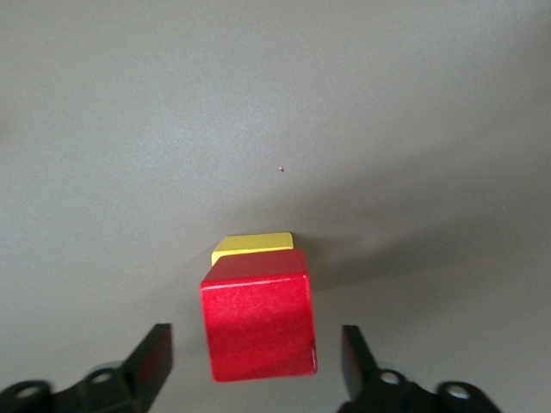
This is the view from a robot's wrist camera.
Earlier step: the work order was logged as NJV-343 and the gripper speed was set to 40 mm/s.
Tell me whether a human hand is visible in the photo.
No, there is no human hand in view.
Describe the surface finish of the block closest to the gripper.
Smooth and slightly shiny
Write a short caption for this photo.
Red and yellow blocks near a black gripper
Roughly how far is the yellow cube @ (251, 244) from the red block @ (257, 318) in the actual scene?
I get 6.4 centimeters.
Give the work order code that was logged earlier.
NJV-343
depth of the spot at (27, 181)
Around 24.2 centimeters.
